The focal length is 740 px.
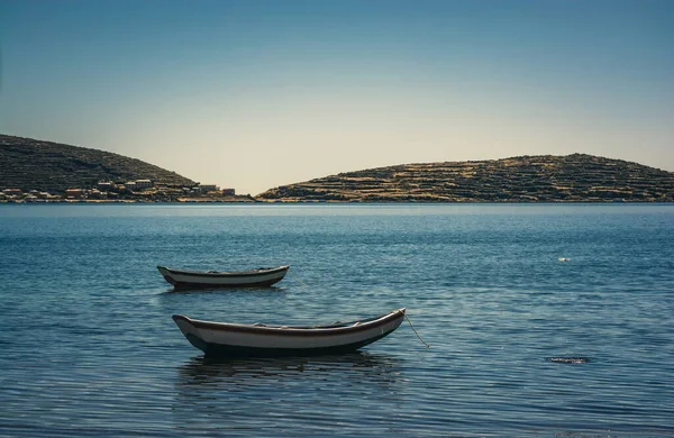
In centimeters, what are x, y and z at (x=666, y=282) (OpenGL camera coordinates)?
(2360, -454, -5281)

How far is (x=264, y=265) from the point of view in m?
76.2

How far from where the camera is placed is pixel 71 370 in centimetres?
2466

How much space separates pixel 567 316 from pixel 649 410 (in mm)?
17941

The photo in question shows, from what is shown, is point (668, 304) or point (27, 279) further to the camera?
point (27, 279)

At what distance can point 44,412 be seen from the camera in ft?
63.5

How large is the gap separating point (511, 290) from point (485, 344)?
809 inches

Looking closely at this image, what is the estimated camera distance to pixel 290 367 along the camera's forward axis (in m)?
25.0

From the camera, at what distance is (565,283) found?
175ft

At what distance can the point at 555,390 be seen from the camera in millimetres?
21672

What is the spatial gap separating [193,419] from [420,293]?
98.0 feet

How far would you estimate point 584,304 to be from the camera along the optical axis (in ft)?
136

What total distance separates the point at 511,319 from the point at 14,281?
3856 cm

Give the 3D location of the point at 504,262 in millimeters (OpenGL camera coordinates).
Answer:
(16486, -4246, -72438)

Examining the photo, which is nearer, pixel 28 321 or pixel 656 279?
pixel 28 321

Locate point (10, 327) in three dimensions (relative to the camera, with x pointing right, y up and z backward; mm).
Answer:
(-14926, -4958, -33750)

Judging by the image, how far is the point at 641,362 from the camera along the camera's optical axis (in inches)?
1011

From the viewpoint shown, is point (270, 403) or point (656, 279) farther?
point (656, 279)

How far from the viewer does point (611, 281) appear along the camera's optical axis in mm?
54219

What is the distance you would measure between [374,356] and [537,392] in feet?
24.1

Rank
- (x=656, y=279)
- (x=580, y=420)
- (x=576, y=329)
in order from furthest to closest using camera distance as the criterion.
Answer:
1. (x=656, y=279)
2. (x=576, y=329)
3. (x=580, y=420)

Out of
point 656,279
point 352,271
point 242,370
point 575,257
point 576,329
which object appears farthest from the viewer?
point 575,257

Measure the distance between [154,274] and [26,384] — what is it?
41872mm
